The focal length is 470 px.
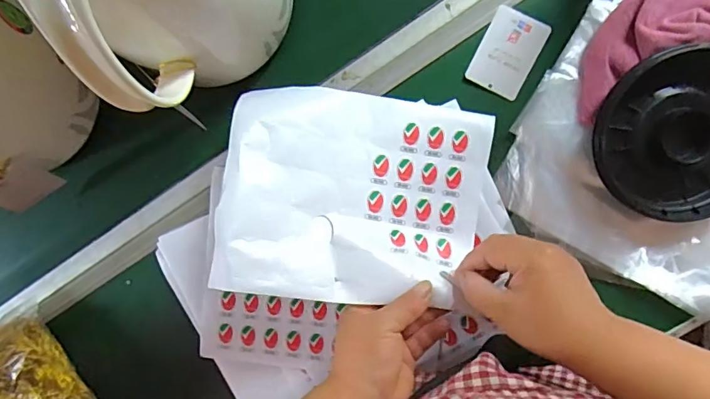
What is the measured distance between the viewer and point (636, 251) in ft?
1.394

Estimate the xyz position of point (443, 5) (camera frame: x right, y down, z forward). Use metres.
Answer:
(0.079, -0.174, 0.423)

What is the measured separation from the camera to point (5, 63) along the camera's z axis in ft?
1.252

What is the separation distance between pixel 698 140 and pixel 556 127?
11.1 centimetres

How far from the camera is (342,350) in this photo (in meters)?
0.361

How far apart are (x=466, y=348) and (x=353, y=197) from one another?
181 mm

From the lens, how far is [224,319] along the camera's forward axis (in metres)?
0.458

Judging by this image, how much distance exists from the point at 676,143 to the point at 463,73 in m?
0.184

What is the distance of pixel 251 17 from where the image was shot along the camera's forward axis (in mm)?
383

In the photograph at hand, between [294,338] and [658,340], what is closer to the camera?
[658,340]

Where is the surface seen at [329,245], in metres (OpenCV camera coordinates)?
(-0.022, 0.039, 0.400)

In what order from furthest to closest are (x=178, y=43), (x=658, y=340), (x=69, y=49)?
(x=178, y=43) → (x=658, y=340) → (x=69, y=49)

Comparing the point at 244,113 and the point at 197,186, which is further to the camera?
the point at 197,186

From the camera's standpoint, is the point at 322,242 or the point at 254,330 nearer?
the point at 322,242

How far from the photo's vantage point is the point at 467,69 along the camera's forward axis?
0.424 metres

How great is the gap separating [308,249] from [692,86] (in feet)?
1.123

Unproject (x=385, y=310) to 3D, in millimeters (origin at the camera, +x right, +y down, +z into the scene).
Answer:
(24, 87, 371)

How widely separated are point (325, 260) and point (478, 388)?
0.155 meters

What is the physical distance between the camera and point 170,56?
353 millimetres

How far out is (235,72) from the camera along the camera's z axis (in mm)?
411

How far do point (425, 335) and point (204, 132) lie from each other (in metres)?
0.268

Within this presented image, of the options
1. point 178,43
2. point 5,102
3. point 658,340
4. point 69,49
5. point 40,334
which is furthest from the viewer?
point 40,334

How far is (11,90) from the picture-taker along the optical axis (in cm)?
39.0
